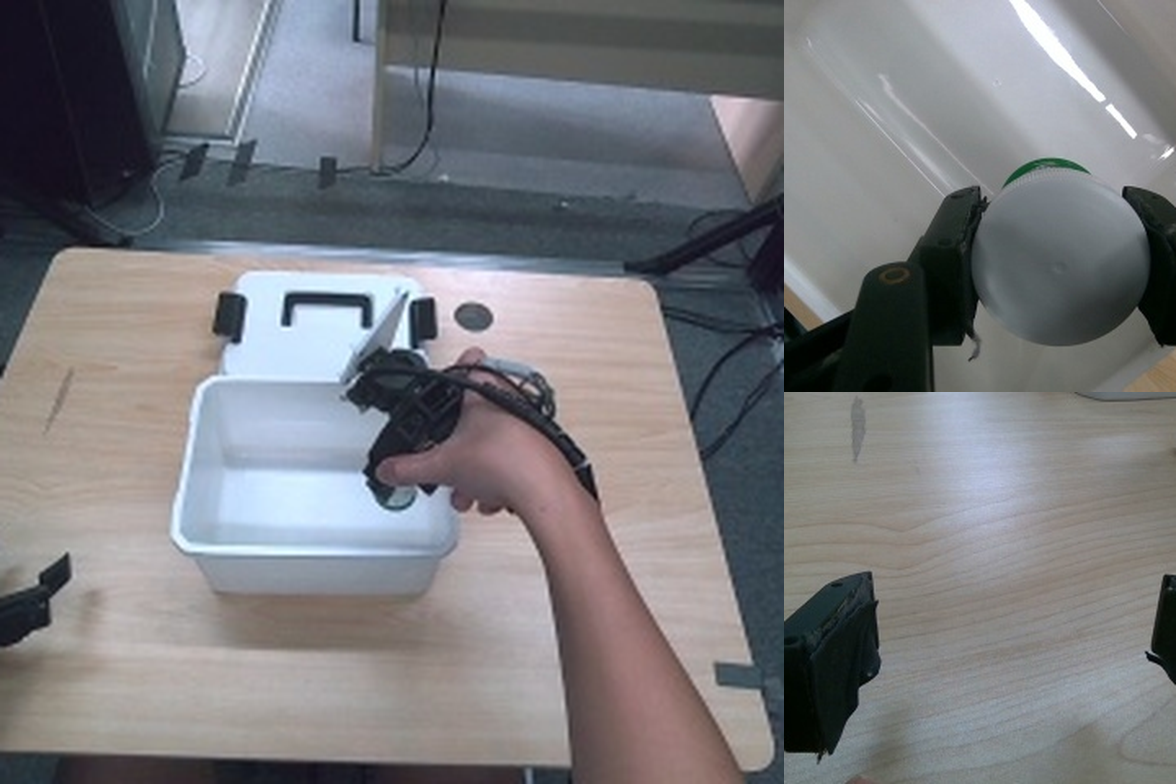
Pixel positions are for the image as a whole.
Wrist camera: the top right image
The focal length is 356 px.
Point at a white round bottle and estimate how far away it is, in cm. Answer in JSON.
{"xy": [1059, 245], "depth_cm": 8.0}
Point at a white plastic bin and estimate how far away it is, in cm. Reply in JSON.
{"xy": [881, 90], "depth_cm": 22.3}
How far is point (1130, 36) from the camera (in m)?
0.207
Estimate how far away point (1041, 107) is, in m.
0.217
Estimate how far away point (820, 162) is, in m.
0.161
